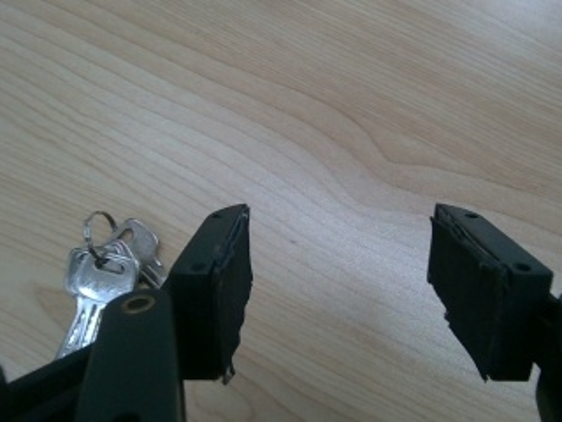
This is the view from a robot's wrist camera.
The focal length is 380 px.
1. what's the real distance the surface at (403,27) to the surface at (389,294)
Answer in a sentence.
The Euclidean distance from the surface at (403,27) to the surface at (389,294) measures 5.3 inches.
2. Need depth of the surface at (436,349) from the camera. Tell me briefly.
The scene depth at the surface at (436,349) is 5.7 inches.
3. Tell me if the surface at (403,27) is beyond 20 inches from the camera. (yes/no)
No
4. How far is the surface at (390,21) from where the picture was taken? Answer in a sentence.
The surface at (390,21) has a depth from the camera of 7.6 inches.
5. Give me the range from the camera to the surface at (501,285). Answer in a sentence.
From where the picture was taken, the surface at (501,285) is about 2.6 inches away.
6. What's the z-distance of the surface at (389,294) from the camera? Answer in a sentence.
As far as I can tell, the surface at (389,294) is 6.0 inches from the camera.
